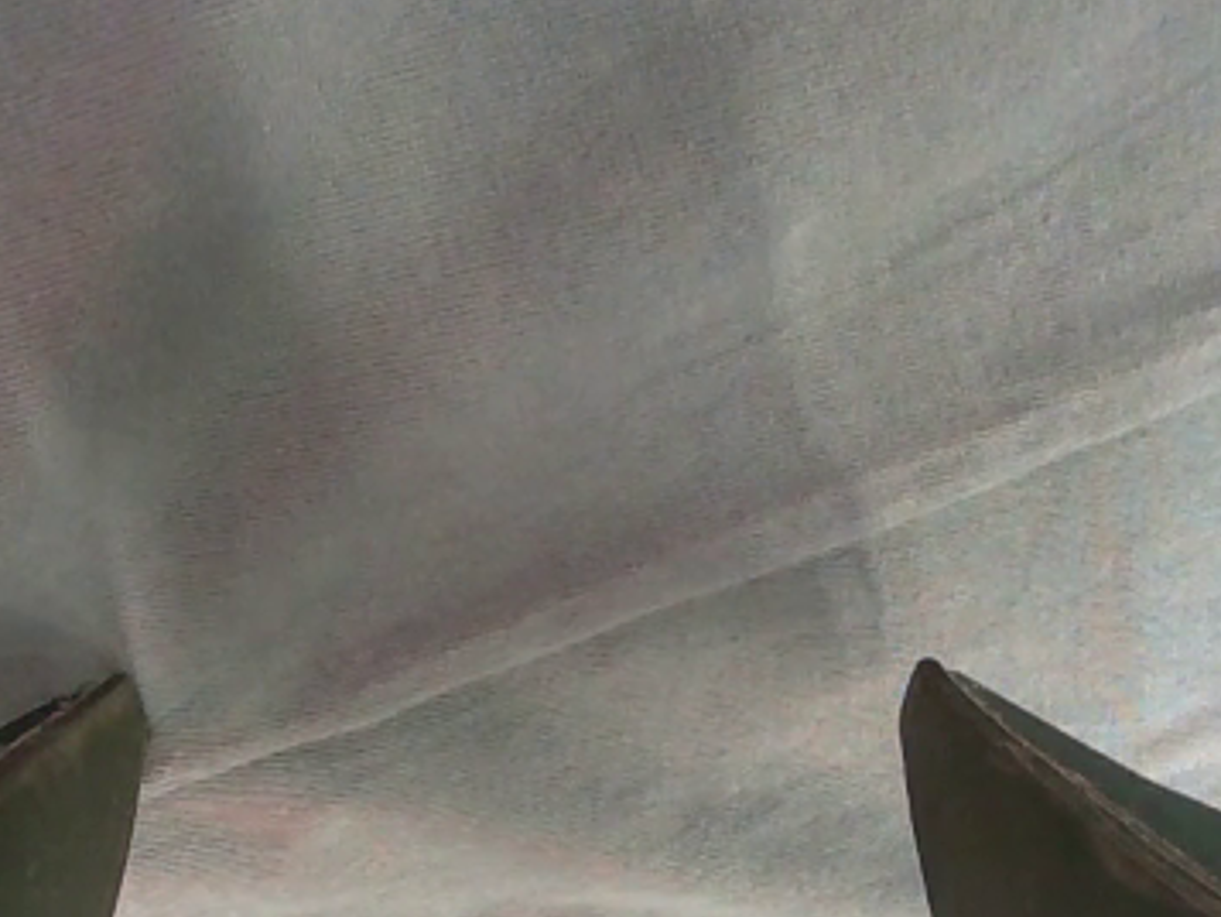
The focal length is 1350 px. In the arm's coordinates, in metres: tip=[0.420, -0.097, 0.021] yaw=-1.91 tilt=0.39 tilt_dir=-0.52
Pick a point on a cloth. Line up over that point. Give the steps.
Cloth: pixel (497, 251)
Where the gripper would land: (506, 641)
Gap right in the image ≈ 0.000 m
Gap up in the image ≈ 0.048 m
Image right, in the arm's axes = (cos(yaw), sin(yaw)) = (cos(-1.91), sin(-1.91)) = (-0.333, -0.943)
Image up, in the arm's axes = (-sin(yaw), cos(yaw)) = (0.943, -0.333)
Move = gap right * image right + gap up * image up = 0.000 * (-0.333, -0.943) + 0.048 * (0.943, -0.333) = (0.045, -0.016) m
Target = tip + move = (0.420, -0.097) + (0.045, -0.016) = (0.465, -0.113) m
Distance to move = sqrt(0.045^2 + (-0.016)^2) = 0.048 m
Lined up before moving (within 0.02 m)? 0.048 >= 0.02, so no
